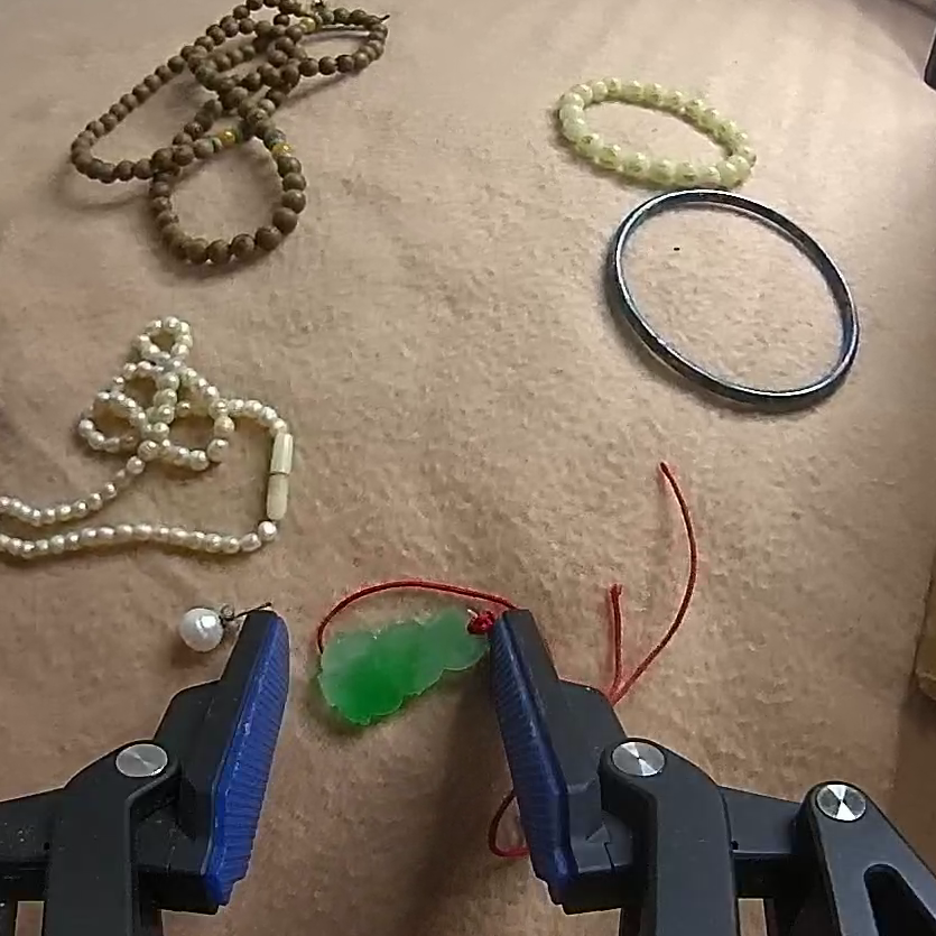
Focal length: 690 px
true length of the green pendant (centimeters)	3
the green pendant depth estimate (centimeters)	12
